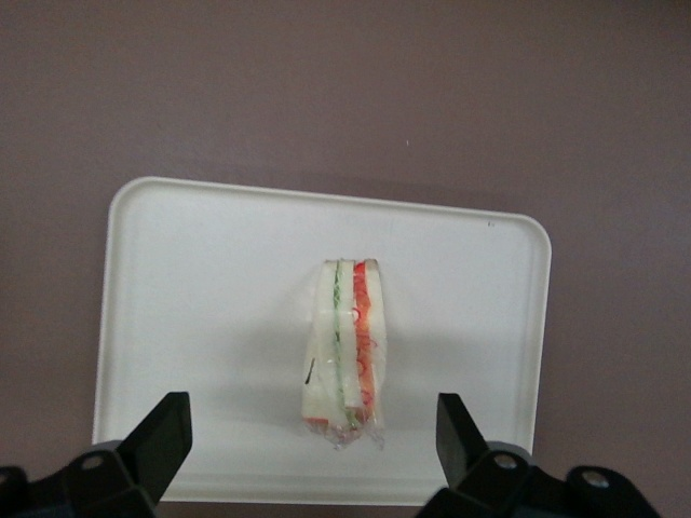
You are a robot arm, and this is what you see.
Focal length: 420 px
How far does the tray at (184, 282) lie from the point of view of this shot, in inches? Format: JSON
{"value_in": 13.6}

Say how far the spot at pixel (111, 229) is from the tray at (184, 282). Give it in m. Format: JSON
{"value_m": 0.070}

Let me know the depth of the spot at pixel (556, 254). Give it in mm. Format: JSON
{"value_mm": 384}

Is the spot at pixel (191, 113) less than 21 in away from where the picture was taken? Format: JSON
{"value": true}

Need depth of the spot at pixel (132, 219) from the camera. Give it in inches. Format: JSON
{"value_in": 13.4}

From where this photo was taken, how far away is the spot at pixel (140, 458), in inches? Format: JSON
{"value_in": 4.5}

